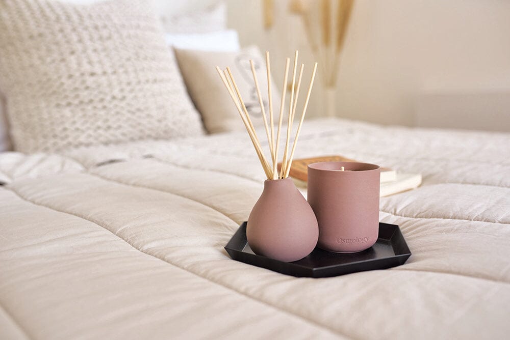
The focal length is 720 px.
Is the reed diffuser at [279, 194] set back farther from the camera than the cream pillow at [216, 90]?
No.

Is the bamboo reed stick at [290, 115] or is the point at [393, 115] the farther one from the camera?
point at [393, 115]

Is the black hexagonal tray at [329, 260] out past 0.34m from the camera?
Yes.

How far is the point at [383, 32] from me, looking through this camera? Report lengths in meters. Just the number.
2.58

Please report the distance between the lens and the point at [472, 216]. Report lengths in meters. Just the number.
0.91

